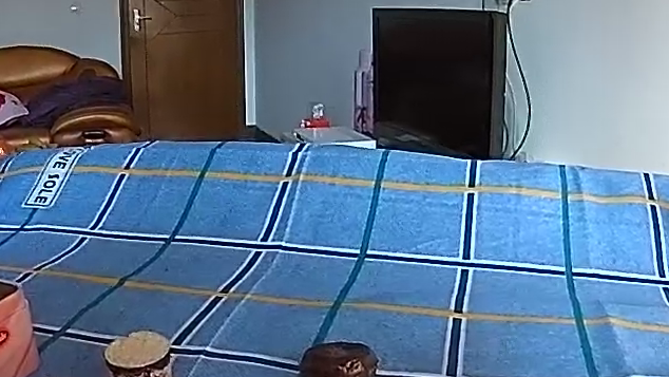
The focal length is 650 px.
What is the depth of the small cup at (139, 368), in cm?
31.5
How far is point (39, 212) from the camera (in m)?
0.574
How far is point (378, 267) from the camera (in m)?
0.475
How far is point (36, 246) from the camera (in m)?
0.527
